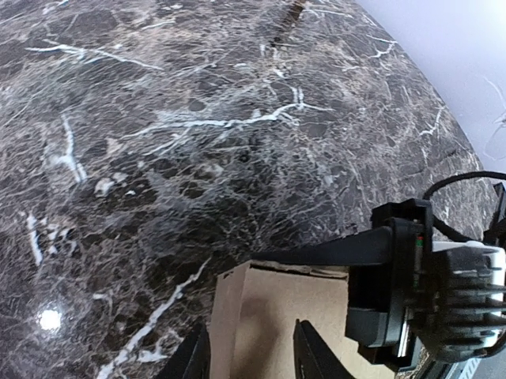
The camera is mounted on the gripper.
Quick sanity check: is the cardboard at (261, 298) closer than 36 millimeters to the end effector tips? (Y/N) Y
